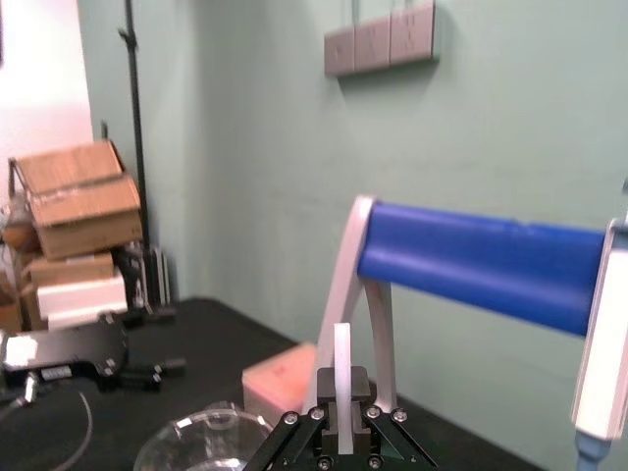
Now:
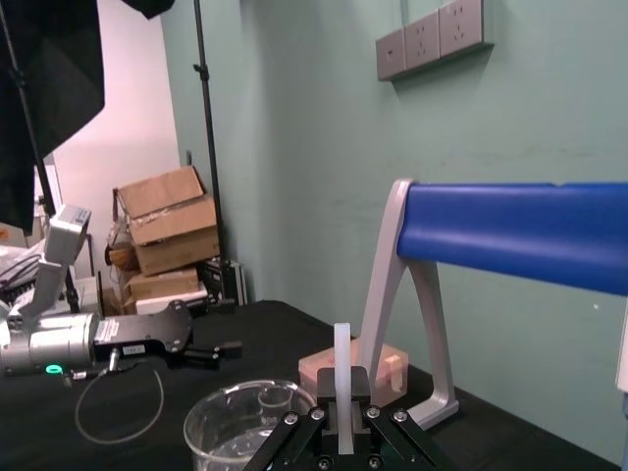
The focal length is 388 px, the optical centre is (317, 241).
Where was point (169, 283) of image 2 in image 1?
[78, 269]
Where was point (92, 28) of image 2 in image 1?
out of view
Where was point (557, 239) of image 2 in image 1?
[520, 277]
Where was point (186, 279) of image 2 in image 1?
[100, 265]
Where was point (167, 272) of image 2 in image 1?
[76, 256]
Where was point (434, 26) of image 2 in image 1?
[385, 33]
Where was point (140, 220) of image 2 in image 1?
[44, 197]
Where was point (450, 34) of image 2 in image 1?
[401, 43]
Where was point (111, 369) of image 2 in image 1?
[29, 400]
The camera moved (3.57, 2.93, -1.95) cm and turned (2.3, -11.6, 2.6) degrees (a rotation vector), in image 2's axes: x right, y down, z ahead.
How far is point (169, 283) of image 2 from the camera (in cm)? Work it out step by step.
Match in image 1: (78, 269)
Lens distortion: small
Without the rotation = (78, 269) rotated by (-2.3, 11.6, -2.6) degrees = (176, 290)
Shift in x = 176 − 169 = 7 px, too small to triangulate
Depth by eye ≈ 173.6 cm
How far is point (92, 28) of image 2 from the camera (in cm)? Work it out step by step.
Match in image 1: out of view, so can't triangulate
Depth by eye ≈ 110.7 cm
